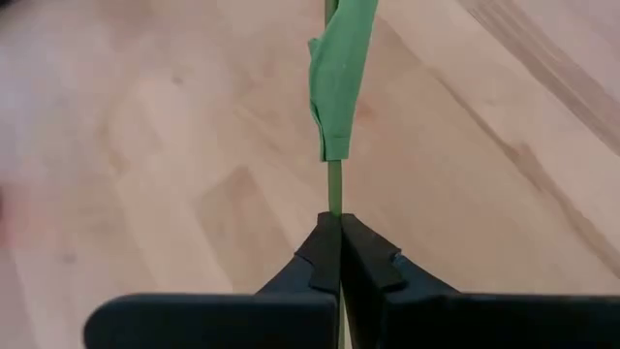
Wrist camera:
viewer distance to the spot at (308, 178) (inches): 7.1
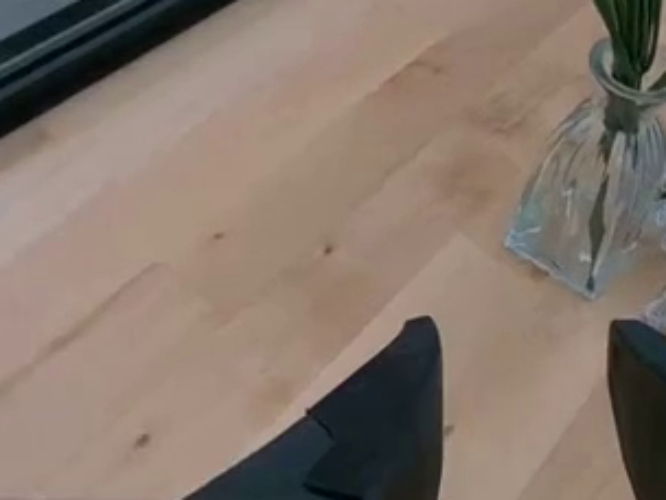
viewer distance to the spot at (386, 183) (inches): 13.7
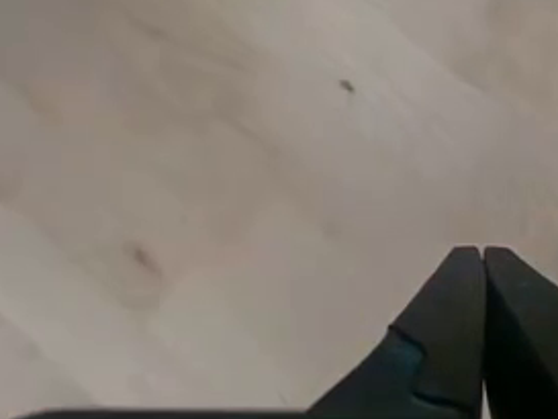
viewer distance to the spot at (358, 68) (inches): 11.6
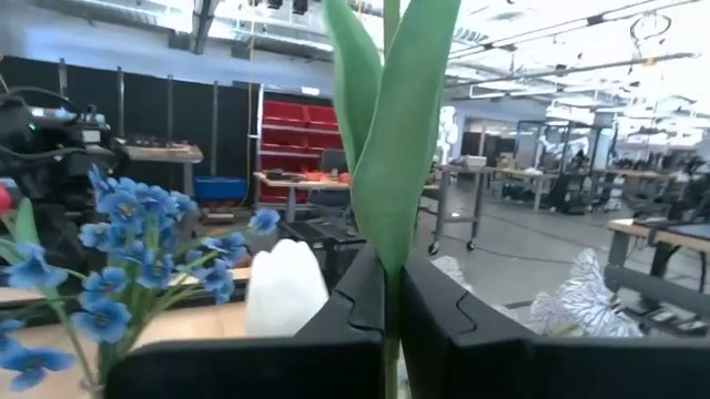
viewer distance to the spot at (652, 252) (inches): 90.2
